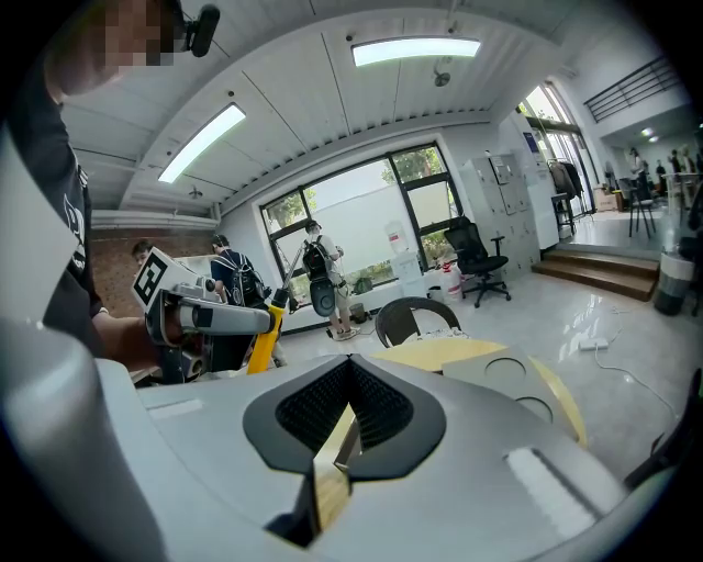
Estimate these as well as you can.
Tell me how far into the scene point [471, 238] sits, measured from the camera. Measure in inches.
Approx. 82.0 in.
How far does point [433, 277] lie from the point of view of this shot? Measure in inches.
Approx. 94.4 in.
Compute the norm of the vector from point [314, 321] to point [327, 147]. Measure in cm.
Approx. 293.3 cm.
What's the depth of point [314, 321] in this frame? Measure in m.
Approx. 2.862 m.
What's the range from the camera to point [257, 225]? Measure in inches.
Approx. 107.4 in.
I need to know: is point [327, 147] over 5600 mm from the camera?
No.
